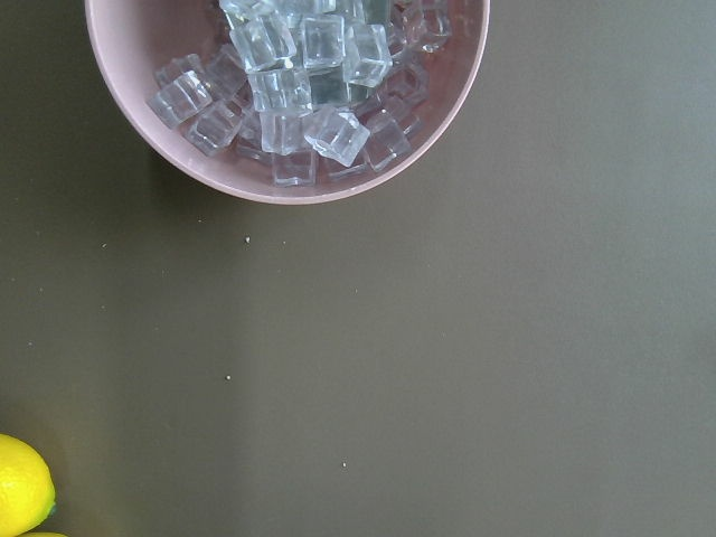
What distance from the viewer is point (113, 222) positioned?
356 mm

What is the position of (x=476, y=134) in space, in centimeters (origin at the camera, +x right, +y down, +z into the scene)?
(8.1, -9.2, 35.9)

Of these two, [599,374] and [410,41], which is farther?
[599,374]

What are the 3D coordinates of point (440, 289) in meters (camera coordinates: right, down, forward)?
(0.058, 0.016, 0.368)

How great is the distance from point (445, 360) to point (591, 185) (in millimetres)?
161

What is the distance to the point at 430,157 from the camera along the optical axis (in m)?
0.359

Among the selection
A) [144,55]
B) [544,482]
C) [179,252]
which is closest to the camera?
[144,55]

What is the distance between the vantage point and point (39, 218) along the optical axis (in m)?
0.354

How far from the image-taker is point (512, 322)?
373mm

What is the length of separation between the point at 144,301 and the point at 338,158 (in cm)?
18.5

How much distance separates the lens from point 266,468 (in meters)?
0.376

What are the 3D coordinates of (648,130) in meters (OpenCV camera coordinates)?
(0.203, -0.096, 0.363)

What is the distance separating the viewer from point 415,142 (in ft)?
0.911

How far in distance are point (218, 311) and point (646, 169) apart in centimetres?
31.8

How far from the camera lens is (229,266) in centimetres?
36.1

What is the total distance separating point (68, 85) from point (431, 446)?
1.169 feet

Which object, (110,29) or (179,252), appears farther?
(179,252)

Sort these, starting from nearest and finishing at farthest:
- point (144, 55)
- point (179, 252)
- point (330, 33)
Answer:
point (330, 33) < point (144, 55) < point (179, 252)

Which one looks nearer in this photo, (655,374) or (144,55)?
(144,55)

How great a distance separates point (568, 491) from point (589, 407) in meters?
0.066

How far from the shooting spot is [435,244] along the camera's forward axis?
0.365 m

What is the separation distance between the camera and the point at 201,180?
261 mm

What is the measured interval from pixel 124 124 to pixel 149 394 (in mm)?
188
